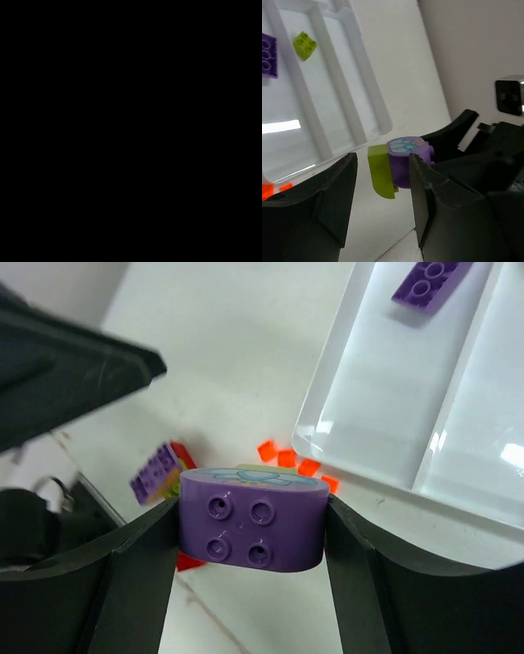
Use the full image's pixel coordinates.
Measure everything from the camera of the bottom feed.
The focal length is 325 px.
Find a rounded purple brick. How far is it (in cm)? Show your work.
Pixel: (252, 525)
Edges: (180, 512), (323, 525)
Size in pixels = sqrt((323 - 180)^2 + (525 - 512)^2) = 144 px
Physical size: about 5.6 cm
Distance = focal length * physical size / size in pixels = 325 * 5.6 / 144 = 12.6 cm
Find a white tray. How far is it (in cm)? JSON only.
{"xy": [385, 401], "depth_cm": 27.0}
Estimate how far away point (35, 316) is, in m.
0.12
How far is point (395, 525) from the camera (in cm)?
25.1
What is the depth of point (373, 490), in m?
0.26
